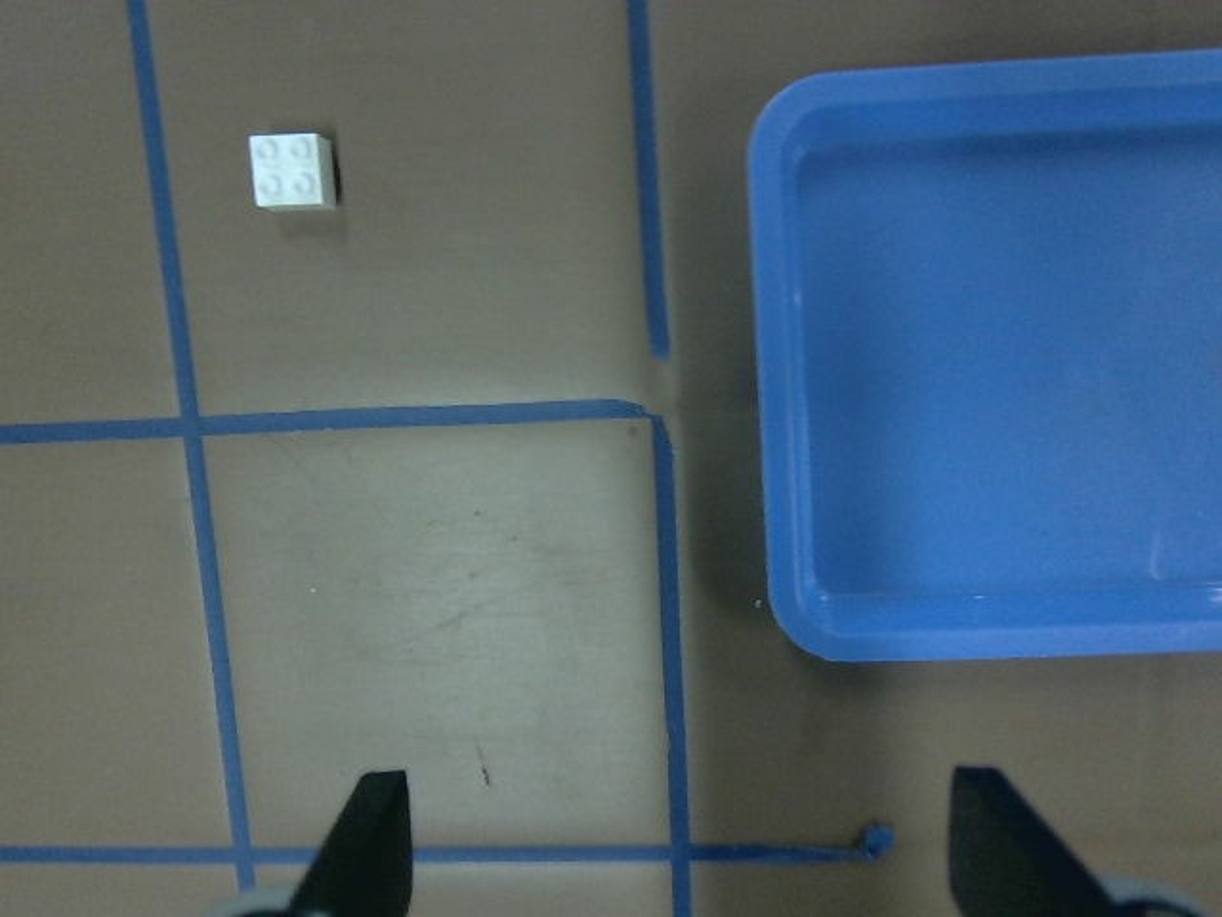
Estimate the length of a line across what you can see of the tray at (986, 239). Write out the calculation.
True size ≈ 26.7 cm
Edges: (983, 64), (1001, 656)
Size in the image = √((1001 - 983)² + (656 - 64)²) = 592 px
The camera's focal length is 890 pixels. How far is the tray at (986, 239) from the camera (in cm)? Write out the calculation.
Distance from the camera = focal length · true size / size in the image = 890 · 26.7 / 592 = 40.1 cm
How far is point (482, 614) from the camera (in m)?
0.466
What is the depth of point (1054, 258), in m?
0.416
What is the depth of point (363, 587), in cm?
46.7
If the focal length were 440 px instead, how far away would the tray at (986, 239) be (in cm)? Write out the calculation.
Distance from the camera = focal length · true size / size in the image = 440 · 26.7 / 592 = 19.8 cm
